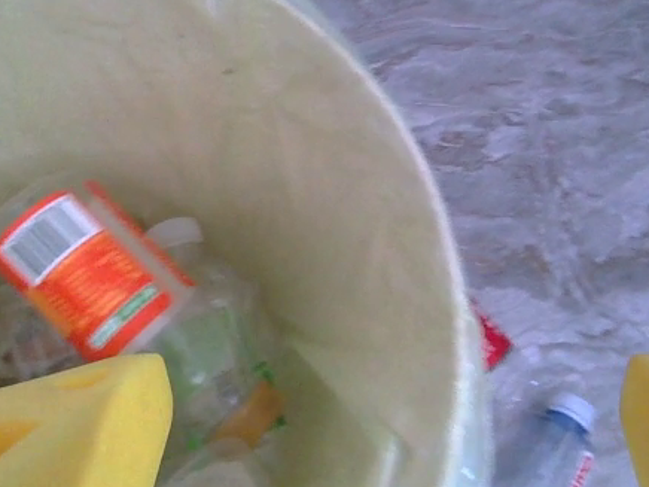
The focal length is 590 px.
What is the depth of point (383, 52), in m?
0.589
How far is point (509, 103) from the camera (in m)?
0.601
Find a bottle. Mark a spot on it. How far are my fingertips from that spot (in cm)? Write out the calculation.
Where the fingertips would meet: at (395, 387), depth ≈ 9.3 cm
Bottle: at (544, 471), depth ≈ 40.2 cm
Forward = object depth - fingertip depth = 40.2 - 9.3 = 30.9 cm
Right of the fingertips ≈ 10.8 cm
Down from the fingertips ≈ 17.5 cm
Straight-line distance = √(forward² + right² + down²) = √(30.9² + 10.8² + 17.5²) = 37.1 cm
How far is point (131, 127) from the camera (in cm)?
28.6
